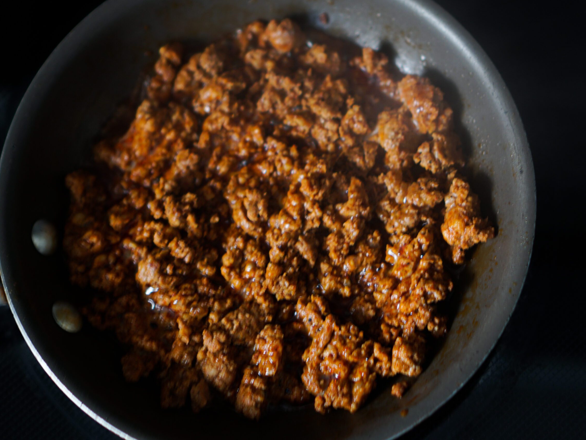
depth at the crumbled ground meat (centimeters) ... 38.4
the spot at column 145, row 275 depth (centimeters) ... 38.2
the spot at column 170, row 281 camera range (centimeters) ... 37.9
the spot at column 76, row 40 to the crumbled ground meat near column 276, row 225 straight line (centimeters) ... 13.2
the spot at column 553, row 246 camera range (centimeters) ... 39.5
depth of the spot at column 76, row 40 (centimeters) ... 38.9
